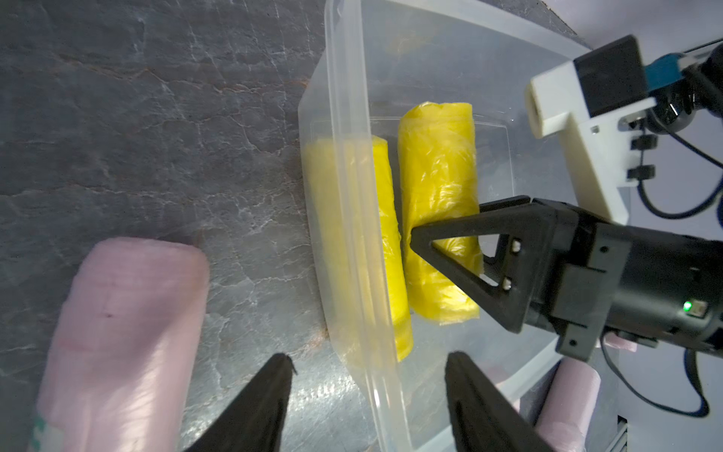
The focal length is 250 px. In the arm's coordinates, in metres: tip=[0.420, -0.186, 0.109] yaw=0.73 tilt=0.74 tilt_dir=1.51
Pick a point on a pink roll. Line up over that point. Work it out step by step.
Pink roll: pixel (563, 422)
Spot straight below the gripper: (362, 365)
Error right in the image ≈ 0.340 m
Error up in the image ≈ -0.185 m
Image right, in the arm's axes = (cos(yaw), sin(yaw)) = (cos(0.73), sin(0.73)) = (0.745, 0.667)
Image up, in the arm's axes = (-sin(yaw), cos(yaw)) = (-0.667, 0.745)
Move = error right * image right + error up * image up = 0.340 * (0.745, 0.667) + (-0.185) * (-0.667, 0.745) = (0.377, 0.089) m
Goal = tip + move = (0.420, -0.186) + (0.377, 0.089) = (0.797, -0.097) m
Length of the move = sqrt(0.377^2 + 0.089^2) = 0.387 m
Lined up before the move (within 0.02 m)? 0.387 >= 0.02, so no
